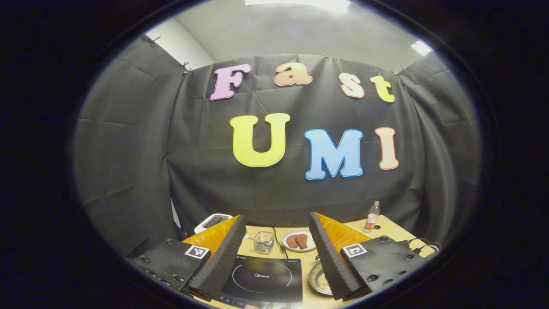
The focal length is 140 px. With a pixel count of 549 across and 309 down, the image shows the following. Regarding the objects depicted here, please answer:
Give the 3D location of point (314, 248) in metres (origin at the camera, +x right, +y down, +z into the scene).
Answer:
(0.197, 0.520, 0.519)

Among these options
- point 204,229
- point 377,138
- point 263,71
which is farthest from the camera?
point 263,71

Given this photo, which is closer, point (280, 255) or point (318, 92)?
point (280, 255)

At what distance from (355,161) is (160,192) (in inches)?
53.15

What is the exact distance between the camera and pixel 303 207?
77.6 centimetres

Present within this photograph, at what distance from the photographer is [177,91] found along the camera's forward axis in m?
0.852

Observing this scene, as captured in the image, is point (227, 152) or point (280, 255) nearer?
point (280, 255)

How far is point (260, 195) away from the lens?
794 millimetres

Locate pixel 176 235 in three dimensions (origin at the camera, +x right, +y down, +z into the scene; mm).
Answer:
(-785, 712, 695)

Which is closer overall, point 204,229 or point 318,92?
point 204,229

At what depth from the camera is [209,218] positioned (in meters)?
0.590

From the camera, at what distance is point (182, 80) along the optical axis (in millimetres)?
862

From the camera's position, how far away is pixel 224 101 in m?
0.849

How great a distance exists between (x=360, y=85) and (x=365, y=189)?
0.872 m

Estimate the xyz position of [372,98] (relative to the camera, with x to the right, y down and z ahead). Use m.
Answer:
(0.747, -0.505, 0.764)

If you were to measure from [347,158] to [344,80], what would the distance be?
0.672m

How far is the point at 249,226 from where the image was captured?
77.9cm

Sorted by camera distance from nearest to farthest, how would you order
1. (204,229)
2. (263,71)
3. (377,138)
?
1. (204,229)
2. (377,138)
3. (263,71)

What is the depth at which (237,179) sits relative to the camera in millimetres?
805

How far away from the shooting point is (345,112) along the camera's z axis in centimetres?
78.8

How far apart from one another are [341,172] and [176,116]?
1.272 metres

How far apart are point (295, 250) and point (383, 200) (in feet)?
2.439

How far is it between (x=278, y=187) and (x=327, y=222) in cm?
68.5
